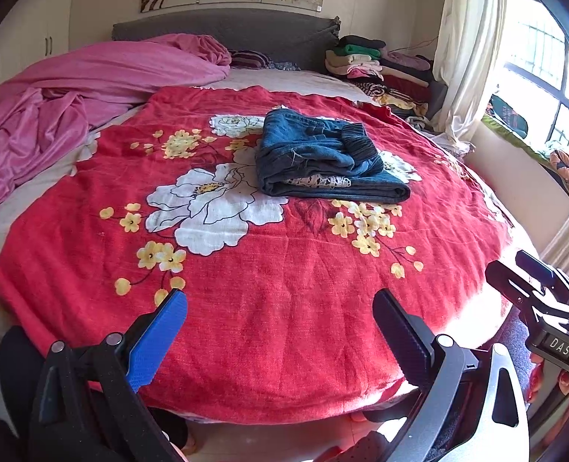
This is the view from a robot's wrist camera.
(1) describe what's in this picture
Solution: A bed with a red floral cover has folded denim lying on it, with pink fabric to the left, stacks of folded clothes at the back right, and blue-padded gripper jaws in the foreground.
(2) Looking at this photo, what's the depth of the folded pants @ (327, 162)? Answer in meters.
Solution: 0.230 meters
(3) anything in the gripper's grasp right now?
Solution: No, nothing
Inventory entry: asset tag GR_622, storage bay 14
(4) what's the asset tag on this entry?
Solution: GR_622
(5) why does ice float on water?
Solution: Ice is less dense than liquid water because its molecules spread out into an open crystal structure when it freezes.
